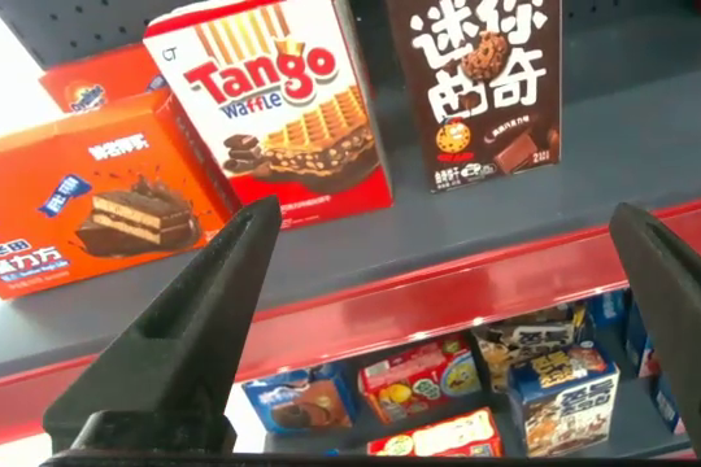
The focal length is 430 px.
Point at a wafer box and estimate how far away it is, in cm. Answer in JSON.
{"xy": [265, 78], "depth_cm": 21.5}
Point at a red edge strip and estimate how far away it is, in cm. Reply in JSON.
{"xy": [491, 286], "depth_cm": 24.0}
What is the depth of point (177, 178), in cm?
24.6
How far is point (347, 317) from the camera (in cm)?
24.2
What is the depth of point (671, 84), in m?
0.33
